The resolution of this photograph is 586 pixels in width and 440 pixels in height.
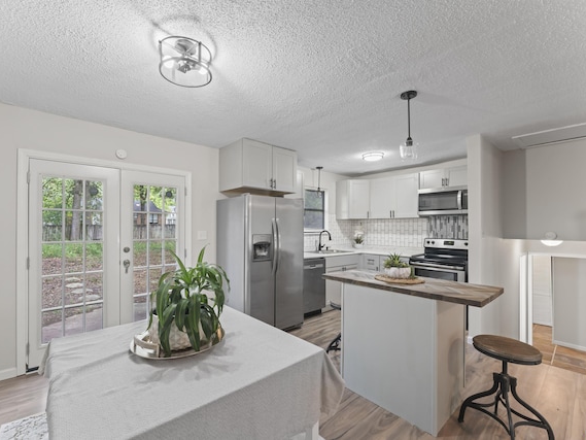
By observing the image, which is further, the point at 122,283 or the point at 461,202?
the point at 461,202

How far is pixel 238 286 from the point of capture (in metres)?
3.47

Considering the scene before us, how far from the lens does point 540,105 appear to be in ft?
8.36

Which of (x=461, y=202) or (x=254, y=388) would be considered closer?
(x=254, y=388)

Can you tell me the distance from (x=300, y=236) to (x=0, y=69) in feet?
10.4

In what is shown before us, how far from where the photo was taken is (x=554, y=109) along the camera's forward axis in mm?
2628

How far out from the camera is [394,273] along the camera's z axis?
228 centimetres

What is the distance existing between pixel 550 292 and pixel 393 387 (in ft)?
16.1

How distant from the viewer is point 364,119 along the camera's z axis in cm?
284

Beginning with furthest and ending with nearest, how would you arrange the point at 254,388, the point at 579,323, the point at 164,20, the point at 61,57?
the point at 579,323 → the point at 61,57 → the point at 164,20 → the point at 254,388

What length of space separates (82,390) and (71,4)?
170 centimetres

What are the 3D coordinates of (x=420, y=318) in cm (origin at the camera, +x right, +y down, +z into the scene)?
(85, 66, 198)

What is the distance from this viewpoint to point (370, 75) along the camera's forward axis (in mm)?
2035

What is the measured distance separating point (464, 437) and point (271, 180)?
3007mm

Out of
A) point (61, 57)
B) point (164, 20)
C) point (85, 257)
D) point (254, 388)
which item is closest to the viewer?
point (254, 388)

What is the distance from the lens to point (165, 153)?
3.41 metres

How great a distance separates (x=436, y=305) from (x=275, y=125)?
2.20 metres

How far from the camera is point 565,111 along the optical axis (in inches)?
105

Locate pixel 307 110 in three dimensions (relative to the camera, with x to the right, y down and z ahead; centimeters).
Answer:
(13, -99, 266)

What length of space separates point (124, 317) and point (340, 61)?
126 inches

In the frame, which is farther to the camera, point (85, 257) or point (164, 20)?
point (85, 257)

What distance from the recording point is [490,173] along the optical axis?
360cm

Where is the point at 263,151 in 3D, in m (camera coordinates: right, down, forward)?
(-0.38, -0.86, 3.67)
